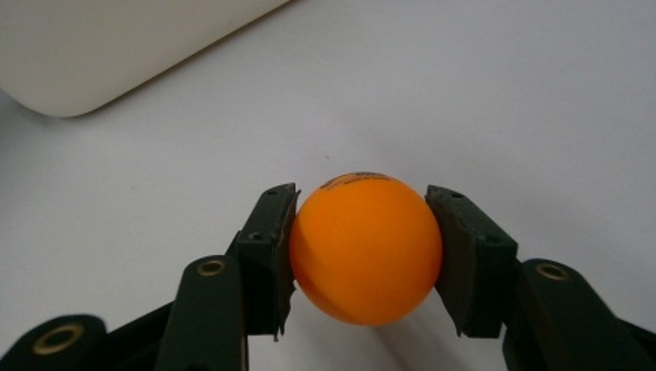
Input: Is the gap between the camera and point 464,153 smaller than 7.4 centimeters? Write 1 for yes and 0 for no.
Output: 0
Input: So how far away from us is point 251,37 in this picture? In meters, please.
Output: 0.238 meters
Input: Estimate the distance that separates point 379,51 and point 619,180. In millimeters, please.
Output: 140 millimeters
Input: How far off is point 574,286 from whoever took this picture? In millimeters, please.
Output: 60 millimeters
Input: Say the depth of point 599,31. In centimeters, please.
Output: 19.2 centimeters
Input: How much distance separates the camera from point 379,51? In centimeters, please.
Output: 21.0 centimeters
